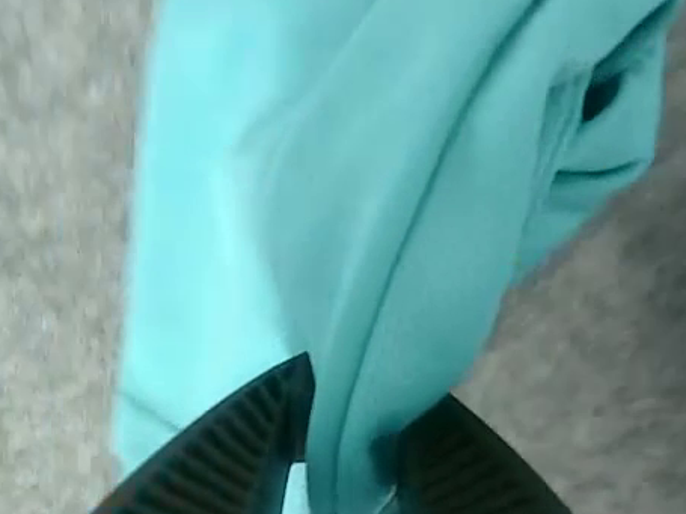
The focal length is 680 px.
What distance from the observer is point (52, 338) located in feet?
0.770

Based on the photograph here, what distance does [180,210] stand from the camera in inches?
7.72

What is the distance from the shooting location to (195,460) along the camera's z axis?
10.0 cm

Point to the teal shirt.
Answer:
(349,130)

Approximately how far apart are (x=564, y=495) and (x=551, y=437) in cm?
2.0

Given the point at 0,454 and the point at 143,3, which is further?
the point at 0,454

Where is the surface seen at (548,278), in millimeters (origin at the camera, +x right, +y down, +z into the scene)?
(61, 6, 199)

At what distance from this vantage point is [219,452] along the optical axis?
0.338 feet

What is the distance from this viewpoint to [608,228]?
7.60 inches

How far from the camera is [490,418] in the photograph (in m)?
0.212

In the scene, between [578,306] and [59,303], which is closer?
[578,306]

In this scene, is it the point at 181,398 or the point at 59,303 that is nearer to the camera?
the point at 181,398

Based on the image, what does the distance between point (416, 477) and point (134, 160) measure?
0.498ft

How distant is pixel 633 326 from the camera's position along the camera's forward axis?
0.198 m

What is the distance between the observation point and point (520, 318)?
203 mm

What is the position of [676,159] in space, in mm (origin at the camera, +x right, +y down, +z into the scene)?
(93, -28, 186)

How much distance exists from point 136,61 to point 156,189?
0.041 m

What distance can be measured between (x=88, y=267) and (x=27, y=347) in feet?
0.122
